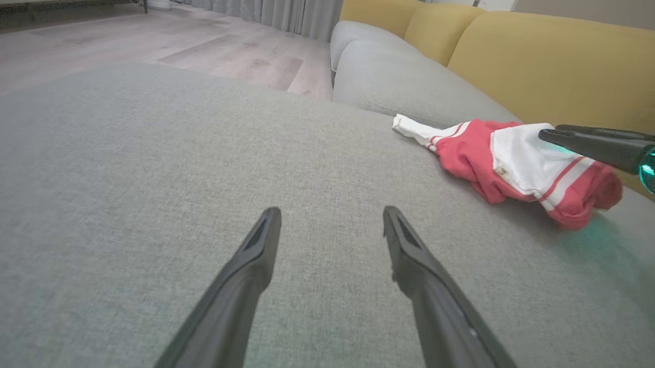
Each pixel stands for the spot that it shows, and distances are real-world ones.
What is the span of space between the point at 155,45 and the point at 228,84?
1719mm

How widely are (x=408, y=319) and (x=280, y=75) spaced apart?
1.790 meters

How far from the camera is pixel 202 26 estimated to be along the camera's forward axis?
2.325 m

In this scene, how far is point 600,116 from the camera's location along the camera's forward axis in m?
0.616

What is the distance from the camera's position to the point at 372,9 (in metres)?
2.408

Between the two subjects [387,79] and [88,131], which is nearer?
[88,131]

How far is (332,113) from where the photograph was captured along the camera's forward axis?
0.355 meters

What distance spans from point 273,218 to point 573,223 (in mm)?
252

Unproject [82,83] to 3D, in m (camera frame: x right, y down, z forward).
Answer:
(-0.278, -0.115, 0.288)

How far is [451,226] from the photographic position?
210 mm

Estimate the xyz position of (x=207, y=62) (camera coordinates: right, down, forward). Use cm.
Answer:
(-72.3, -73.4, 157.7)

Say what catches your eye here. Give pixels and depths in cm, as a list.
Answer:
- garment (499, 156): 25.4 cm

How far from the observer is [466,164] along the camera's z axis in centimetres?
25.6

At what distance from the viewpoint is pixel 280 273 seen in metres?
0.149

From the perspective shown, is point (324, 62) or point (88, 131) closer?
point (88, 131)

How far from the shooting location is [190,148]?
217mm

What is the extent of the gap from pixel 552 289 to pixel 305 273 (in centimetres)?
18.6

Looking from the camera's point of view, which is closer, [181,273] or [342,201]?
[181,273]
